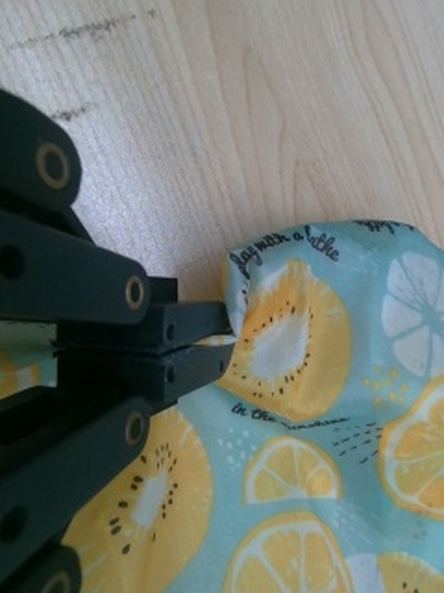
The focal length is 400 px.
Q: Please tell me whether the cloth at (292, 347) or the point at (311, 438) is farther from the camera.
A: The point at (311, 438) is deeper.
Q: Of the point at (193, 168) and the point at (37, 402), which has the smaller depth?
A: The point at (37, 402) is closer.
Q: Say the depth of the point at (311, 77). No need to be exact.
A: Roughly 14 cm.
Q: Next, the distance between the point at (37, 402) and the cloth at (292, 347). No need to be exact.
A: Just about 6 cm.
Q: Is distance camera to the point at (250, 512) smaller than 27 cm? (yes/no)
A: Yes.
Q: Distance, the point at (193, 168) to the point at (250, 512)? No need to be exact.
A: About 11 cm apart.
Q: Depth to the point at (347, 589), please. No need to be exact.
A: Its depth is about 14 cm.
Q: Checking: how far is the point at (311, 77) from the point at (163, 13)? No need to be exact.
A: Somewhere around 5 cm.
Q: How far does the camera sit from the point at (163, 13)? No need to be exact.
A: Roughly 12 cm from the viewpoint.
